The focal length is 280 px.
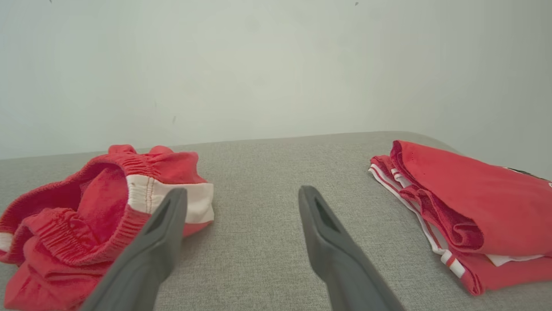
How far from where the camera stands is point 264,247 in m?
0.236

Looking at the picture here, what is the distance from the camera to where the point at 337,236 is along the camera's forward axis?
86 millimetres

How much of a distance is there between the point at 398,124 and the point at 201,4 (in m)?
0.486

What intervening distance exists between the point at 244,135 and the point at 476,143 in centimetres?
56.1

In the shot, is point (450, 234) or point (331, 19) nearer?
point (450, 234)

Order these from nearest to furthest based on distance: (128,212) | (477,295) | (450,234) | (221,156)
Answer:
(128,212) < (477,295) < (450,234) < (221,156)

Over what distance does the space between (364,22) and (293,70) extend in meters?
0.159

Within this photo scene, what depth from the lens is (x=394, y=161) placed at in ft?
1.050

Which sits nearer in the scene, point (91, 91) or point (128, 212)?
point (128, 212)

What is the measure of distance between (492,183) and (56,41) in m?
0.718

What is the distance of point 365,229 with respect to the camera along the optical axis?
0.260m

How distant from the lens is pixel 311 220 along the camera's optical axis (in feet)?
0.309

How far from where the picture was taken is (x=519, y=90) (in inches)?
26.59

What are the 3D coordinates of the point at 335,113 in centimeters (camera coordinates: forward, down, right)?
(64.5, -9.1, 13.0)

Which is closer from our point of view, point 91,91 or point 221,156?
point 221,156

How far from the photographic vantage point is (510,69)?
0.654 metres

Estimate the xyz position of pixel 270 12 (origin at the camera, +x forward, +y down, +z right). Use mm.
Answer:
(556, -266, -11)

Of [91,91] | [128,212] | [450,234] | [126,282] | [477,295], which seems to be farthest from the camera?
[91,91]

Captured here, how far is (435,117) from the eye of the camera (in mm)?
676

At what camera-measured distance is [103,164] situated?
0.206 meters

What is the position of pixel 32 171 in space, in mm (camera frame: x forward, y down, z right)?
(368, 21, -347)

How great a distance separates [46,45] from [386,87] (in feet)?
2.265

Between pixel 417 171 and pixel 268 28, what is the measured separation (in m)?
0.409
